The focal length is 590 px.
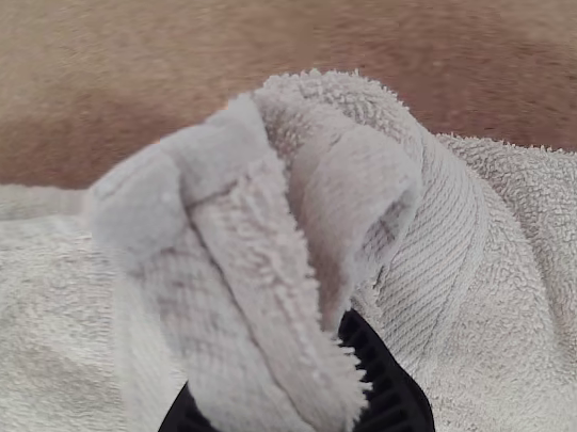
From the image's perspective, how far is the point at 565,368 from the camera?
0.179 meters

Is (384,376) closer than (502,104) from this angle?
Yes

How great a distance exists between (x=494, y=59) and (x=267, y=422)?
14.4 cm

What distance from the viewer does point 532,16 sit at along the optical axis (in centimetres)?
18.3

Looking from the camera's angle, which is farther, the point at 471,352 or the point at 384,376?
the point at 471,352

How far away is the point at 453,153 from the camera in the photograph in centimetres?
18.2

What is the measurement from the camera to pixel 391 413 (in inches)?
4.10

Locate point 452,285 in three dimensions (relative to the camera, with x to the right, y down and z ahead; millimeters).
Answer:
(51, 21, 176)

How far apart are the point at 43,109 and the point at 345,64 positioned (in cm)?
10.7

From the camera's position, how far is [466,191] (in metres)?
0.176

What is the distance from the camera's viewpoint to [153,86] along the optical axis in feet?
0.618

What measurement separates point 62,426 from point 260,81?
13.7 cm

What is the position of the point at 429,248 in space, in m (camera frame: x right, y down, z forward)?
(0.042, 0.009, 0.173)

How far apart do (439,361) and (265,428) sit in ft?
0.304

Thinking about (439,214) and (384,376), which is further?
(439,214)

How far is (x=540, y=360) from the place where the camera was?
17.9 cm

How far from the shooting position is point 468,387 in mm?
180

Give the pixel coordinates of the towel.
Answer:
(244, 294)
